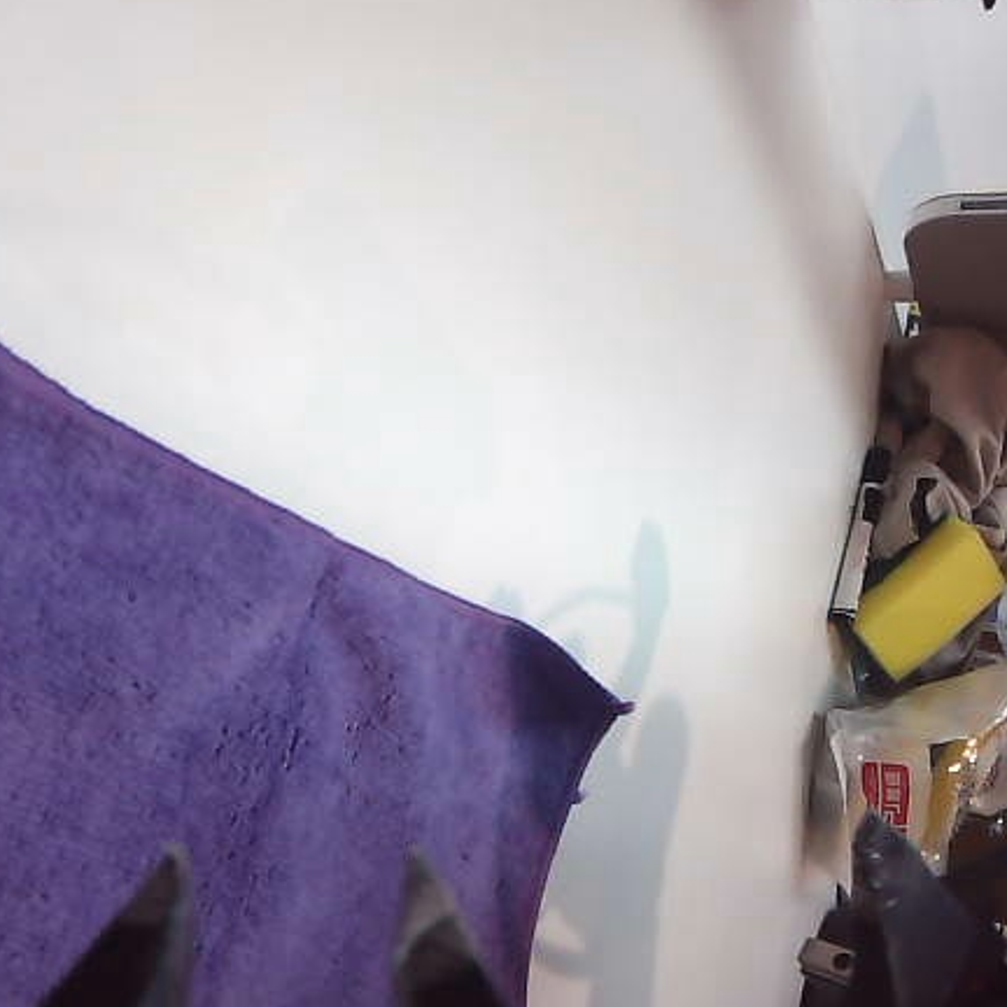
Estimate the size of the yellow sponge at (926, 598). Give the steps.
True size ≈ 10.5 cm
Edge pixels: (870, 651), (984, 545)
Size in pixels = √((984 - 870)² + (651 - 545)²) = 156 px
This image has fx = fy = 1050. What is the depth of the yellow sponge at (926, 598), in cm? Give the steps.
Distance = focal length · true size / size in pixels = 1050 · 10.5 / 156 = 70.7 cm
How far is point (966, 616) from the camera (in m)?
0.74
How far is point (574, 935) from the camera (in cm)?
40.9
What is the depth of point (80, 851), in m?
0.19
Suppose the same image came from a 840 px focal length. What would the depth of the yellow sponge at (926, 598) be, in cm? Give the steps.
Distance = focal length · true size / size in pixels = 840 · 10.5 / 156 = 56.5 cm
